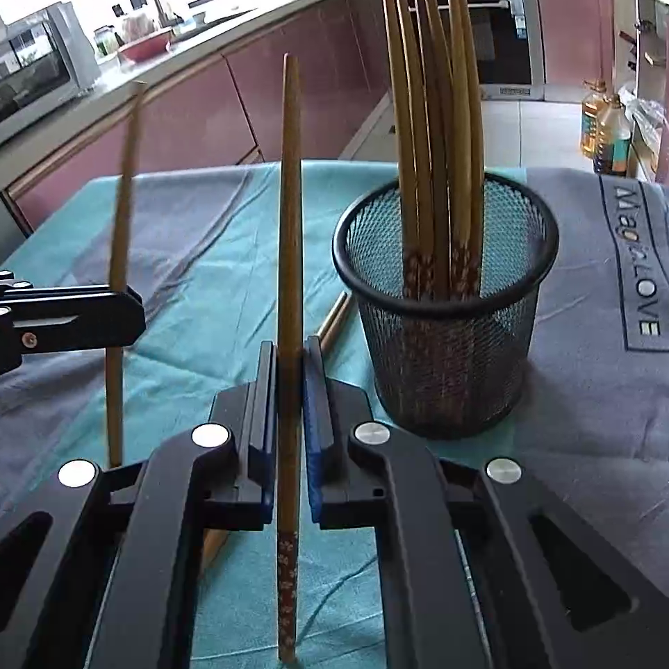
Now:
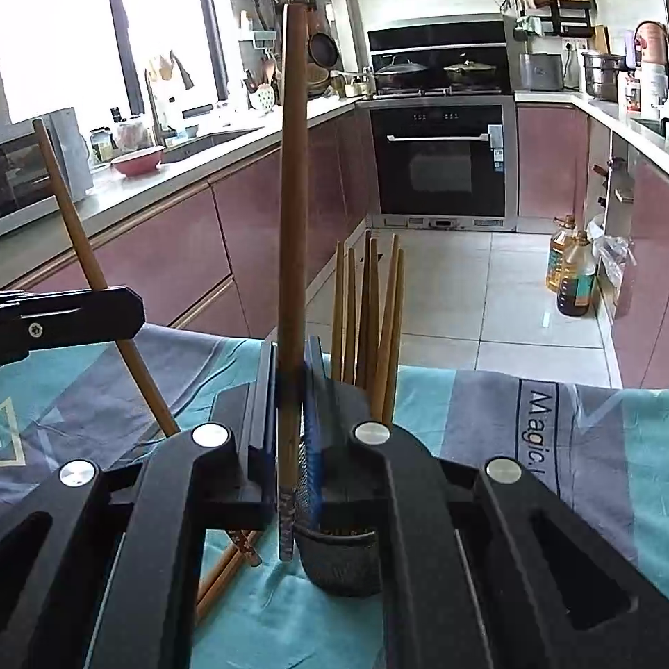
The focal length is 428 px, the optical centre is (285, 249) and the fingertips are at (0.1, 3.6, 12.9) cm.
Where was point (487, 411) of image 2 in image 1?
[571, 205]
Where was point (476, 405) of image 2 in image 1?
[558, 199]
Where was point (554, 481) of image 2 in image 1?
[665, 280]
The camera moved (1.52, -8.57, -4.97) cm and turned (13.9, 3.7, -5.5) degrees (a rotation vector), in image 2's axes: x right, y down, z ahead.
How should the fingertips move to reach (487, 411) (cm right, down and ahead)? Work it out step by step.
Match in image 1: (571, 205)
Lens distortion: too large to triangulate
Estimated depth ≈ 31.3 cm
Right of the camera ≈ 17.0 cm
Down from the camera ≈ 13.7 cm
From the fingertips = (right, down, depth) - fingertips = (17.0, 13.7, 31.3) - (0.1, 3.6, 12.9) = (16.9, 10.1, 18.4) cm
If I closed now, would that point be between the fingertips? no
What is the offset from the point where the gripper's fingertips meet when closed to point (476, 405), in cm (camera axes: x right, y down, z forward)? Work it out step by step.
Match in image 1: (558, 199)
Lens distortion: too large to triangulate
Estimated depth ≈ 32.2 cm
Right of the camera ≈ 16.3 cm
Down from the camera ≈ 13.3 cm
From the fingertips = (right, down, depth) - fingertips = (16.3, 13.3, 32.2) - (0.1, 3.6, 12.9) = (16.2, 9.7, 19.3) cm
If I closed now, would that point be between the fingertips? no
